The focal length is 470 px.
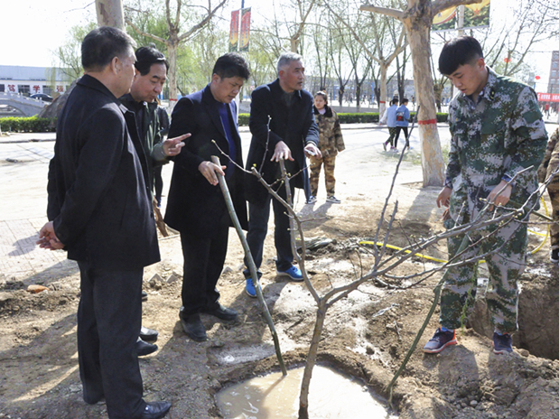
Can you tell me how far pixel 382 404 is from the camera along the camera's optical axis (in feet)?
8.60

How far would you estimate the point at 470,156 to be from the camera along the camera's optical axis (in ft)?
9.23

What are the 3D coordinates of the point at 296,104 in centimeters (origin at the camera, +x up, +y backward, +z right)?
(89, -398, 15)

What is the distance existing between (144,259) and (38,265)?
2.85m

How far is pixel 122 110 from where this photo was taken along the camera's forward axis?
2115 mm

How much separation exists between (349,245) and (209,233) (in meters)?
2.20

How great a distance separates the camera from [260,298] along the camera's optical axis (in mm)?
2490

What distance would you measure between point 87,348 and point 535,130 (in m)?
2.60

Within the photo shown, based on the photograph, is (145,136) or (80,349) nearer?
(80,349)

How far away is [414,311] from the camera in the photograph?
11.5 feet

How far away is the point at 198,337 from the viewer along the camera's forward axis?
3.11 m

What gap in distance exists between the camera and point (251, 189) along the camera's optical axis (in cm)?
377

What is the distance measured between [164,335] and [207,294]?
0.41 meters

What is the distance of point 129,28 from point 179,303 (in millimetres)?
27886

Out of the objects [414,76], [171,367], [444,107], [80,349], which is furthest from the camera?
[444,107]

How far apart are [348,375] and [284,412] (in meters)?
0.54

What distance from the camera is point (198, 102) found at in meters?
3.11

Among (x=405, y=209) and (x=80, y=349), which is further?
(x=405, y=209)

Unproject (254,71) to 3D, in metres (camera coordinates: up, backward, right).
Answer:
(12.69, -43.71, -2.32)

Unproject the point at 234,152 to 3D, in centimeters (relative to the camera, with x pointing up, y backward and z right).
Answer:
(40, -331, -31)

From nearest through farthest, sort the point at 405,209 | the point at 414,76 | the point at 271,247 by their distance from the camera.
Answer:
the point at 271,247, the point at 405,209, the point at 414,76

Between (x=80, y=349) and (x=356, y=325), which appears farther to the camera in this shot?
(x=356, y=325)

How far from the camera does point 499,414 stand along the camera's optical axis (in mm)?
2426
